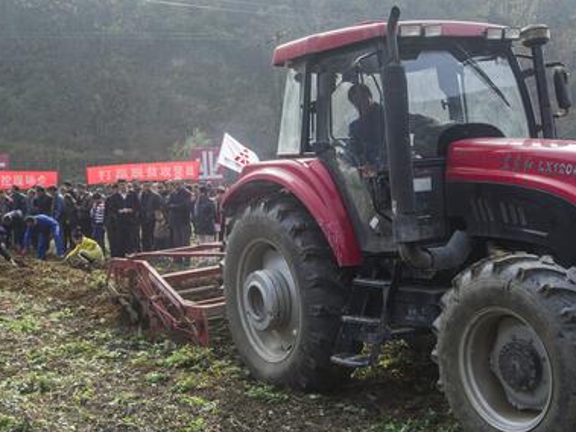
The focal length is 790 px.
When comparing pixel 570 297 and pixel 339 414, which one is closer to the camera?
pixel 570 297

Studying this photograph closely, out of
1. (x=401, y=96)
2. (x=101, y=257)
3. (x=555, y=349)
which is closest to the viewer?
(x=555, y=349)

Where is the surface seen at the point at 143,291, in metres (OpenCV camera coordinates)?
(-1.48, 0.77, 8.05)

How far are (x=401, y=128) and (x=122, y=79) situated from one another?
176 ft

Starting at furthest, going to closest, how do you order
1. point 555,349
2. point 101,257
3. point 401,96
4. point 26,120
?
point 26,120 → point 101,257 → point 401,96 → point 555,349

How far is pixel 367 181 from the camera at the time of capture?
17.5 feet

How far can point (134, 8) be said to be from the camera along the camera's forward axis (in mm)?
58960

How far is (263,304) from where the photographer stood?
600 centimetres

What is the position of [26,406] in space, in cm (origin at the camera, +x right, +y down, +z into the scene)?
(-190, 139, 570)

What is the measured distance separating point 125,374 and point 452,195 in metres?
3.21

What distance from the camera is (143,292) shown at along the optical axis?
8.08 m

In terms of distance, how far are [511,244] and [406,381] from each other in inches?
62.0

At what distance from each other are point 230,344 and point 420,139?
299 cm

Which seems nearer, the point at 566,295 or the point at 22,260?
the point at 566,295

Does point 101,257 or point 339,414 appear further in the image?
point 101,257

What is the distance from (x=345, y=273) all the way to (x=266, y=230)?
2.26 feet

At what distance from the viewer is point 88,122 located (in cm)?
5407

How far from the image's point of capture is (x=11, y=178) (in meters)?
30.3

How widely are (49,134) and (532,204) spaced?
51761 mm

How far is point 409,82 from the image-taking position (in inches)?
203

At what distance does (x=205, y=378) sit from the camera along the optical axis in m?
6.25

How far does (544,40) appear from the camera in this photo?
17.1 feet

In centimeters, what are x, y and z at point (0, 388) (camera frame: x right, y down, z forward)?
(-228, 137, 621)
